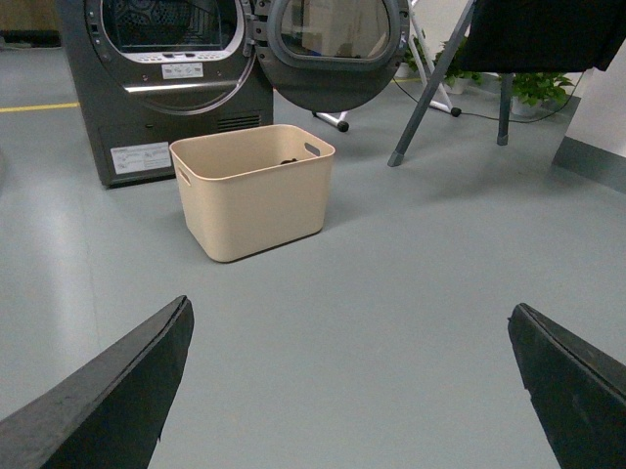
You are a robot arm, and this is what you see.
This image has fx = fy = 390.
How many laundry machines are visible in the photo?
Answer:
There is one laundry machine visible.
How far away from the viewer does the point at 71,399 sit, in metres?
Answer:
0.064 meters.
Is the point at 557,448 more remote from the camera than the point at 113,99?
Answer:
no
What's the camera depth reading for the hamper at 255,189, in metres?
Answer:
About 0.905 meters.
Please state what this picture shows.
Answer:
The picture shows a beige basket on a grey floor in front of a dark front-loading laundry machine with its door open, with the two dark jaws of a gripper visible at the lower corners.
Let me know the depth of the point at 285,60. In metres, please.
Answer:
Depth: 1.194 meters.
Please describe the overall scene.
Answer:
The view looks across a smooth grey floor towards a dark front-loading laundry machine and a light-coloured container with a handle opening. Green potted plants and metal stand legs appear towards the upper right, along with a large black object. A yellow line runs along the floor at the upper left, and dark gripper jaws frame the bottom of the view.
